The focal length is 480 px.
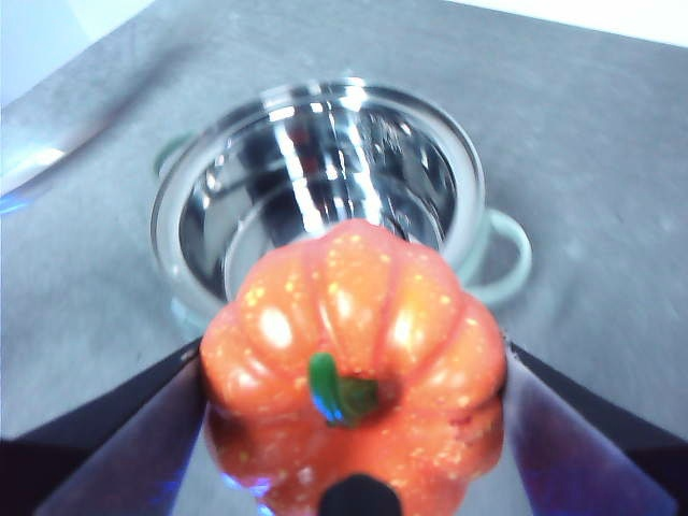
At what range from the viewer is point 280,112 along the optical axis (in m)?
0.423

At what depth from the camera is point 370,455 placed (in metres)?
0.099

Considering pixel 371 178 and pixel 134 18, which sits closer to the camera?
pixel 371 178

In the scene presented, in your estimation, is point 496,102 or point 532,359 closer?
point 532,359

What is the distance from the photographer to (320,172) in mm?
461

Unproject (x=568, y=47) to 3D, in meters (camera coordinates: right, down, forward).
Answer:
(0.277, -0.269, 0.627)

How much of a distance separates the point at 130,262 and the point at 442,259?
0.468m

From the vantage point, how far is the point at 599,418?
0.255 feet

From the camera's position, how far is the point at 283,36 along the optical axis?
2.405 feet

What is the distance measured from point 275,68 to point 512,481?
27.78 inches

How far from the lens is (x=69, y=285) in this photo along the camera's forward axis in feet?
1.645

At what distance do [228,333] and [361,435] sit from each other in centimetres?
3.5

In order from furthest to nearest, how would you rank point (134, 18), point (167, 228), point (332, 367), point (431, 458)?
point (134, 18), point (167, 228), point (332, 367), point (431, 458)

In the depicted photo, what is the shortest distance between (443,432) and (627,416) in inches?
1.15

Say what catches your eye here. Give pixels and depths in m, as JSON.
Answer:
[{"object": "pumpkin", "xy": [355, 366], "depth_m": 0.096}]

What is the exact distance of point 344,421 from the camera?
0.309 feet

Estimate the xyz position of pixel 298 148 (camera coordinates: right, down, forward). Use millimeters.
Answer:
(-50, -99, 445)

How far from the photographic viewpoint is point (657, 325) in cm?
39.9
